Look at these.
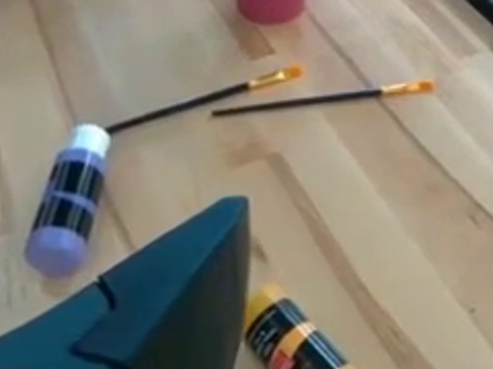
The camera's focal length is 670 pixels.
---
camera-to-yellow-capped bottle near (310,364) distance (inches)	14
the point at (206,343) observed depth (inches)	3
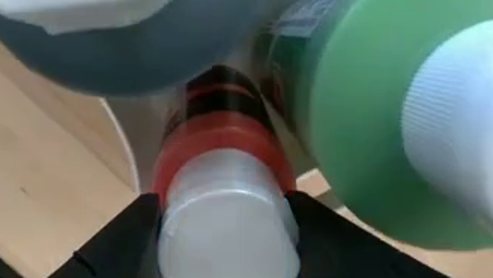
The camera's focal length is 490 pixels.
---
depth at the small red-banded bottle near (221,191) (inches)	3
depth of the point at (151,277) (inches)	3
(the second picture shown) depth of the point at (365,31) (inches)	3
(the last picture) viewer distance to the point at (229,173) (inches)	4
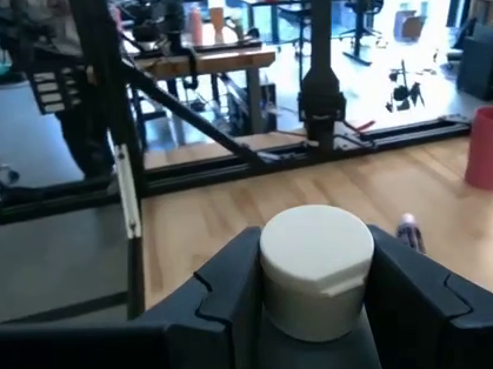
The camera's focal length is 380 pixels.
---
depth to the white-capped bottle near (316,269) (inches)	3
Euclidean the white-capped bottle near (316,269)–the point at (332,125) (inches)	27
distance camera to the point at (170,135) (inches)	112
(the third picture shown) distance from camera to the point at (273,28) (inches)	169
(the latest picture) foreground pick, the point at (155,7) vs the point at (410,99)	point at (155,7)
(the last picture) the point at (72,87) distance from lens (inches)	64
